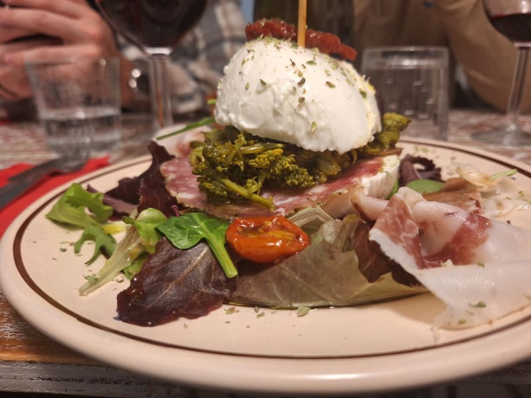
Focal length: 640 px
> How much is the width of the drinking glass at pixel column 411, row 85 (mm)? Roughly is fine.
74 millimetres
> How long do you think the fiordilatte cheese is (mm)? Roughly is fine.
83 millimetres
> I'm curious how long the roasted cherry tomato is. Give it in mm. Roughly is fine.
38 millimetres
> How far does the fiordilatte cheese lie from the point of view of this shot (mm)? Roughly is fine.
321 millimetres
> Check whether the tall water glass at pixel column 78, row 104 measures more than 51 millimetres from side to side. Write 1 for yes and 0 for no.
1
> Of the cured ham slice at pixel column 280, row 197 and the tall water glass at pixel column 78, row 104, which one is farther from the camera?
The tall water glass
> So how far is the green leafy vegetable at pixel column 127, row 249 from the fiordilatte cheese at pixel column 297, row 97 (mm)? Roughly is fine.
112 millimetres
